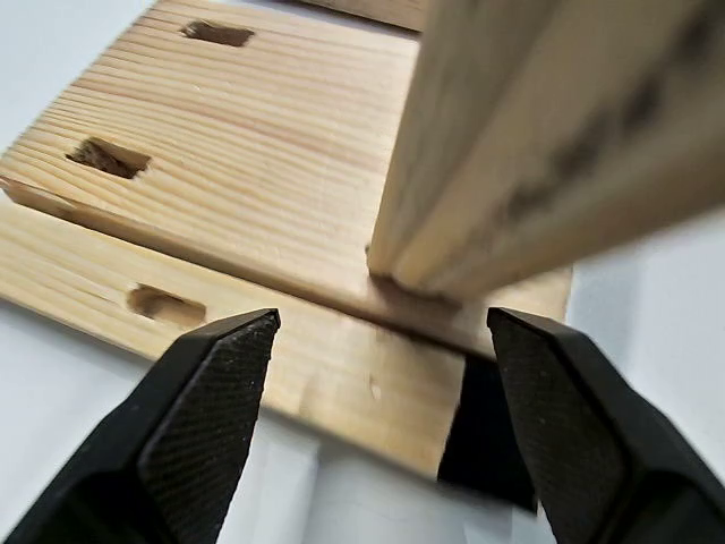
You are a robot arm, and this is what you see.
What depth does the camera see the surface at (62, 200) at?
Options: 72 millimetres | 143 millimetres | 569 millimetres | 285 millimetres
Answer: 143 millimetres
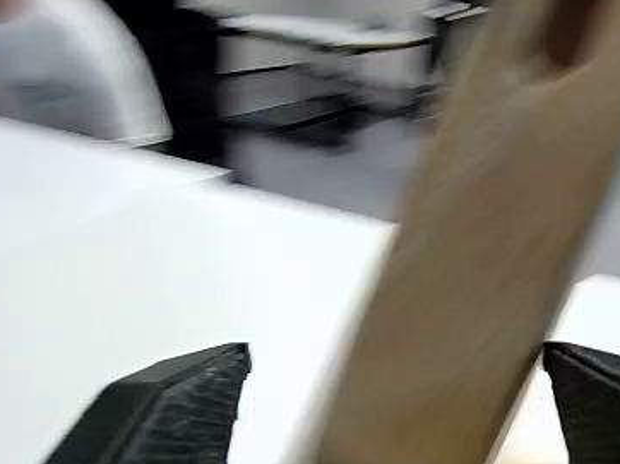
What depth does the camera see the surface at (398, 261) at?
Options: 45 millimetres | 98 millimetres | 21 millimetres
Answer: 98 millimetres
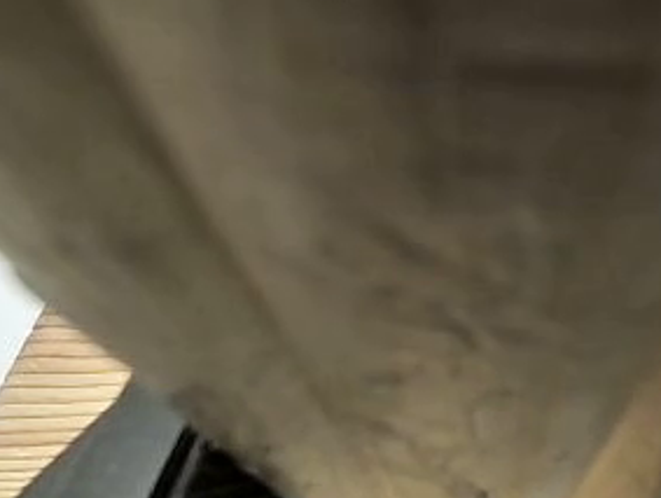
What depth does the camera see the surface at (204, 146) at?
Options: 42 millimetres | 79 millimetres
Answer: 42 millimetres
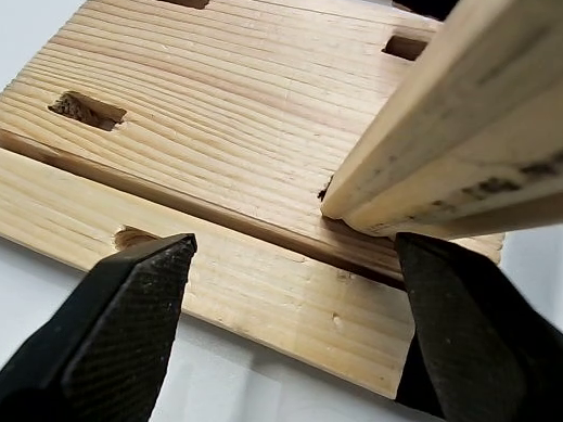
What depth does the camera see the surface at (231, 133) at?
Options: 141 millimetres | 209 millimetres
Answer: 141 millimetres
